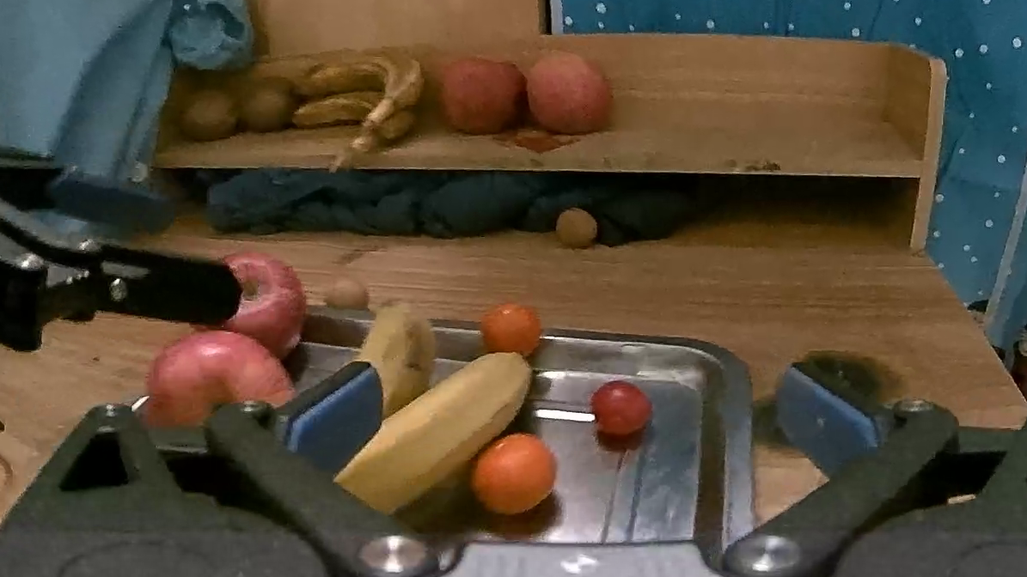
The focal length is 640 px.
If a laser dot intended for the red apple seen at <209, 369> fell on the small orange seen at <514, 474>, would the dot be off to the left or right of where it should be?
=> Right.
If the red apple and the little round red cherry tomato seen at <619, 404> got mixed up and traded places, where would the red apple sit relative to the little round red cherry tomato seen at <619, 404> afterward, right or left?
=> Right.
